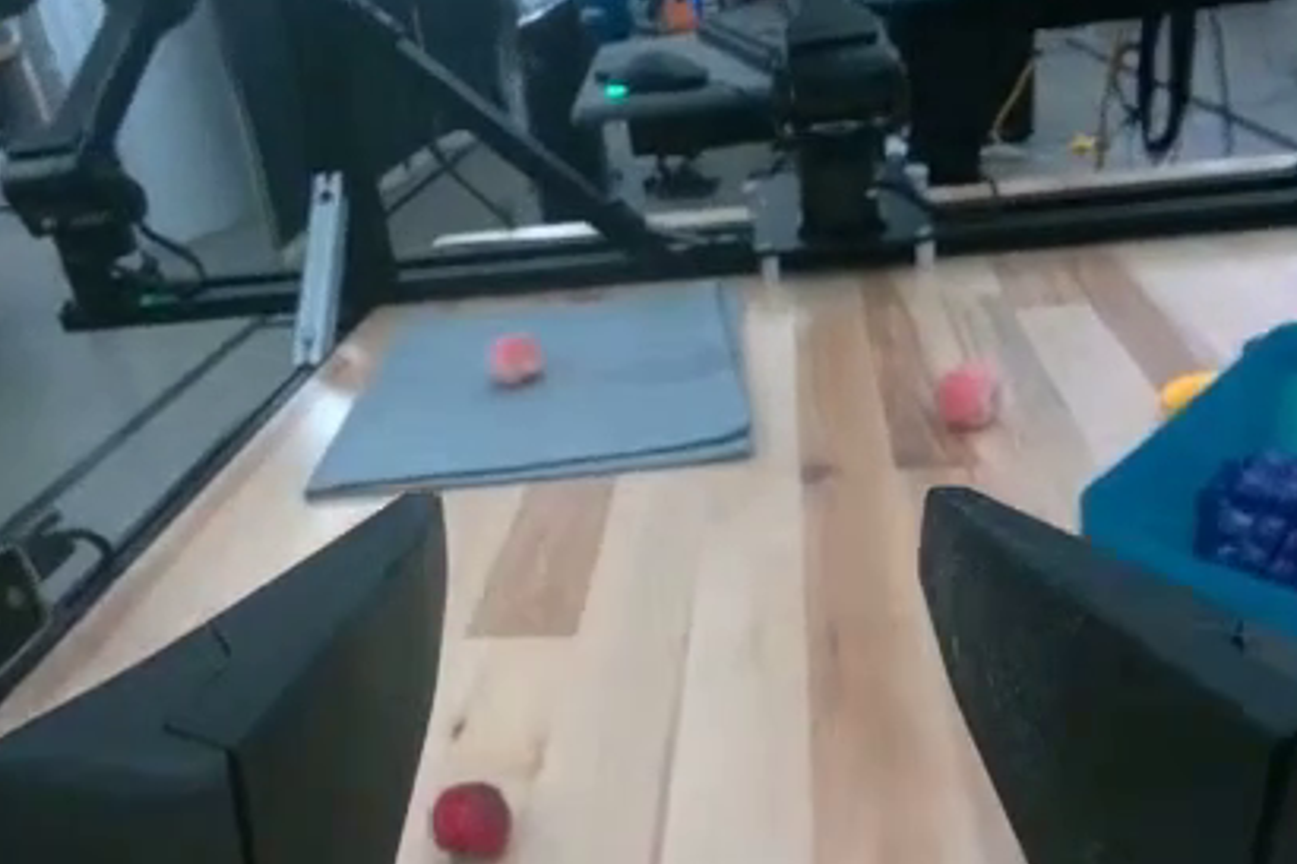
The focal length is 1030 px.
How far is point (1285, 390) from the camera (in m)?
0.406
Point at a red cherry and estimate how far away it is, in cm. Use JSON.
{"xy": [469, 814], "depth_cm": 29.8}
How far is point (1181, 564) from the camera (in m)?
0.284
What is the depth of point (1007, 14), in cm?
105.9
